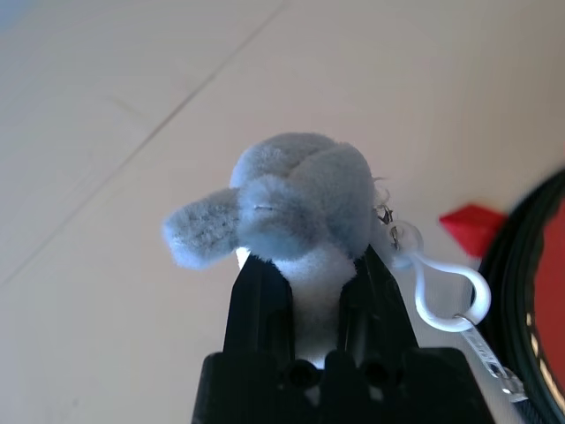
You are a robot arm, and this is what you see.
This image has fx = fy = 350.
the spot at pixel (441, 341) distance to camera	0.165 meters.
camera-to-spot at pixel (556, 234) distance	0.160 meters.
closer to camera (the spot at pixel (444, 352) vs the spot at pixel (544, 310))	The spot at pixel (444, 352).
